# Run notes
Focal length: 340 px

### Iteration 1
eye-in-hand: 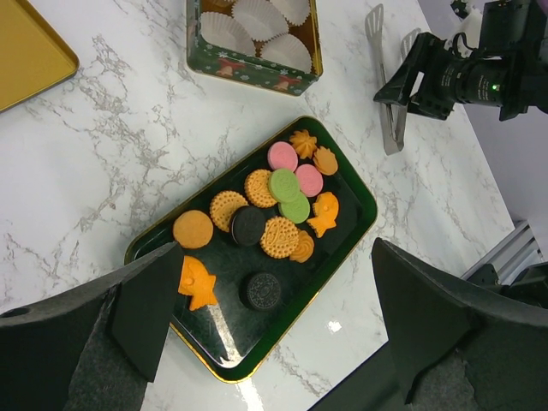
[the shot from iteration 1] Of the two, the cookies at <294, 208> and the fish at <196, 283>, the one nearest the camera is the fish.
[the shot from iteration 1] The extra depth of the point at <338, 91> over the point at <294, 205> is 0.107 m.

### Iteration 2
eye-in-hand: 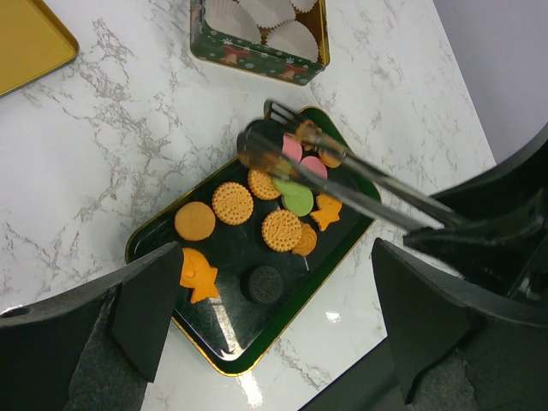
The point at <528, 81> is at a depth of 0.655 m.
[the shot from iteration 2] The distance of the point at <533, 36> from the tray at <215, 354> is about 0.776 m.
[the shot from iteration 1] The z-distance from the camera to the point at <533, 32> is 0.362 m.
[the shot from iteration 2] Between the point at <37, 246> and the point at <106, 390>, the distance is 0.265 m.
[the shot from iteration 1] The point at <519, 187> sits 0.727 m from the camera.
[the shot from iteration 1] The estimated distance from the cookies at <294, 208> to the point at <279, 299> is 0.113 m.
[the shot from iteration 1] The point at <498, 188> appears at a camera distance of 0.757 m.
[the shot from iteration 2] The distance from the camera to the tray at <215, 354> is 0.344 m.
